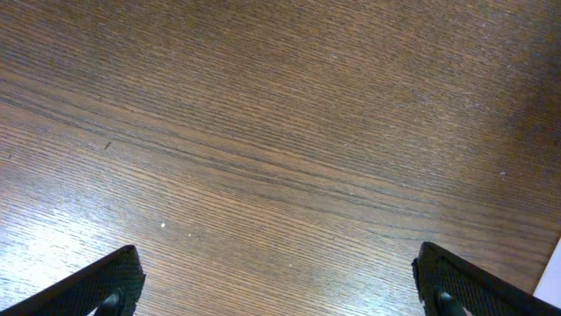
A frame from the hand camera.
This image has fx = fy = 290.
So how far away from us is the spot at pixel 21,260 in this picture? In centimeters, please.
That's 18.6 centimeters.
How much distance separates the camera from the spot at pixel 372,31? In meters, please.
I'd estimate 0.160 meters.
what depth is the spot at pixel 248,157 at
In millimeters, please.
Maybe 173 millimeters.
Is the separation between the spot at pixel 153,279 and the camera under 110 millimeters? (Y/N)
N.
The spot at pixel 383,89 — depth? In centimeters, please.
Maybe 16.5 centimeters.
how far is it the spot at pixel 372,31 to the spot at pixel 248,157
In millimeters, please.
I get 102 millimeters.
